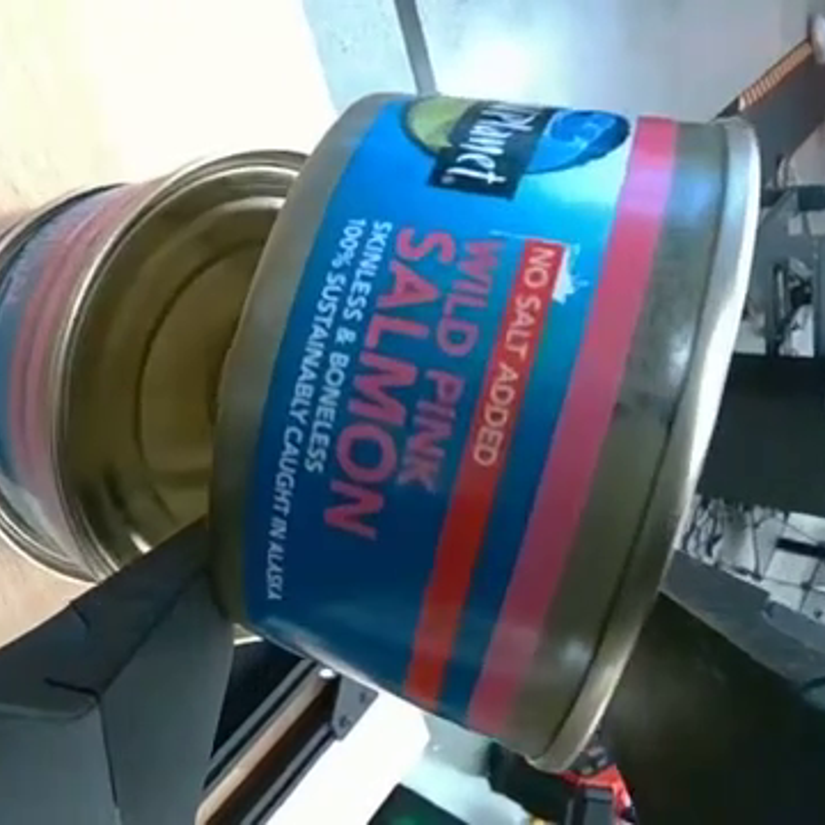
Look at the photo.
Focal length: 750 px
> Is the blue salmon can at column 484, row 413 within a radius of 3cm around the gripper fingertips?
no
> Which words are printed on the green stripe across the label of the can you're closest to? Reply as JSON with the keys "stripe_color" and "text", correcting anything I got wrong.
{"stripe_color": "red, not green", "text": "NO SALT ADDED"}
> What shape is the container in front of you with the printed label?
A short cylinder
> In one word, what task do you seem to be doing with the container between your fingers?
Stacking
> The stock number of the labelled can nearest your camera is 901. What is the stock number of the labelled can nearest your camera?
Stock number 901
